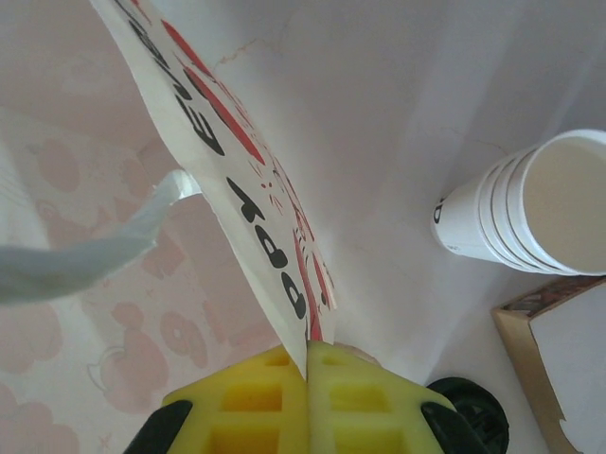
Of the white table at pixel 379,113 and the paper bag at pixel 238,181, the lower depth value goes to the paper bag.
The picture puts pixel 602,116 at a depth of 40 centimeters.
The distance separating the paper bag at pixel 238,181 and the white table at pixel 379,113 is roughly 32 centimeters.
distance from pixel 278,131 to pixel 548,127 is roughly 29 centimeters
